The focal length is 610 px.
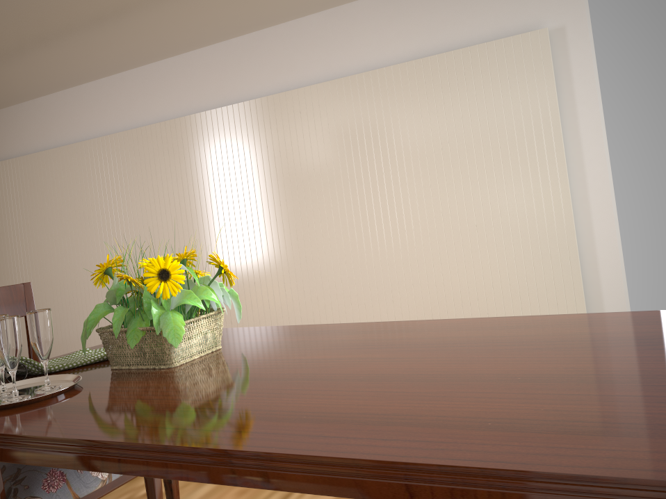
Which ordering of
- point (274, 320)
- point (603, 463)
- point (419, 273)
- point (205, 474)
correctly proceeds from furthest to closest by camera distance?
1. point (274, 320)
2. point (419, 273)
3. point (205, 474)
4. point (603, 463)

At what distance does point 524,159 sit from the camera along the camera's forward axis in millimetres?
3573

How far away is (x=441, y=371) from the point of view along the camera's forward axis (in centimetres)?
93

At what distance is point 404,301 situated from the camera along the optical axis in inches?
158

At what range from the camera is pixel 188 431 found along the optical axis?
81 centimetres

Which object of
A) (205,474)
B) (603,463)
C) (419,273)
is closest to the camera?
(603,463)

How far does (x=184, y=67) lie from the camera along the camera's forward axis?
473 centimetres

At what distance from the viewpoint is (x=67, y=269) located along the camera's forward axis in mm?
5433

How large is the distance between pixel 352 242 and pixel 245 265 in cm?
90

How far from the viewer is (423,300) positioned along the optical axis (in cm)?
395

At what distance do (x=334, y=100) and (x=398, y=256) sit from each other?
1.13 meters

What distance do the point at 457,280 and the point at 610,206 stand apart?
0.98 metres

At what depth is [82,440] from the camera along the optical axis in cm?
83

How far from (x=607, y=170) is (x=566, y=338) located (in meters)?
2.73

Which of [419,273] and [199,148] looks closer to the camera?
[419,273]

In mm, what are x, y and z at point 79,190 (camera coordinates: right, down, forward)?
(-2183, -508, 5282)

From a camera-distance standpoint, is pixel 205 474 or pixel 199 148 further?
pixel 199 148

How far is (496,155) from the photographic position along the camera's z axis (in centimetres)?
365

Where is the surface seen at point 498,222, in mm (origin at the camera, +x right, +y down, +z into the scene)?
(992, -162, 3683)

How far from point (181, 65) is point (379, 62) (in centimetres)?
168

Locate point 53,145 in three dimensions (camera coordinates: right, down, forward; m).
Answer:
(-2.51, -0.93, 5.48)

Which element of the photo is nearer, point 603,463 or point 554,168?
point 603,463

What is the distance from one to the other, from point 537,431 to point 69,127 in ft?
18.1
